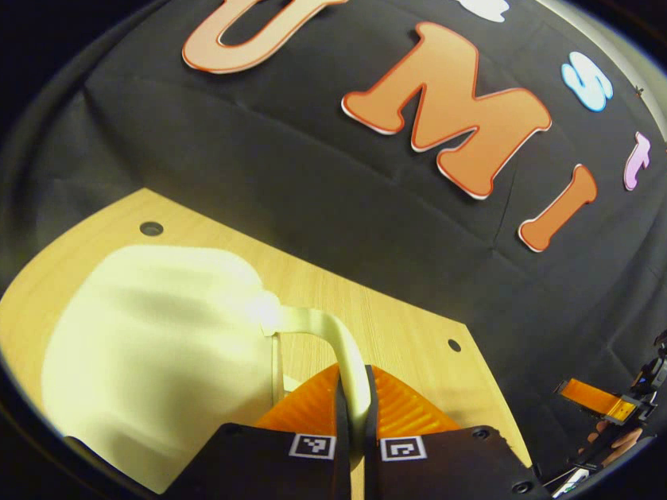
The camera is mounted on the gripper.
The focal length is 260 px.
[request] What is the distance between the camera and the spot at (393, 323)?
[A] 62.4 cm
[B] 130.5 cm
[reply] A
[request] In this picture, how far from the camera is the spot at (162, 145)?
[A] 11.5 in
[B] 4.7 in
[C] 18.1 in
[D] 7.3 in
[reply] C
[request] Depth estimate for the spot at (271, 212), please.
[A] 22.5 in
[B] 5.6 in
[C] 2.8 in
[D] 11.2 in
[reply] A
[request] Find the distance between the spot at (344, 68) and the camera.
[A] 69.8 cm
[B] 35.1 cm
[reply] B
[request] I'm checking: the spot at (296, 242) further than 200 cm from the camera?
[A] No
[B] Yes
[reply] A
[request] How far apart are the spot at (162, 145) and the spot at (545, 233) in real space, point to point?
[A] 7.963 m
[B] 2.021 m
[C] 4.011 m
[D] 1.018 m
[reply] D
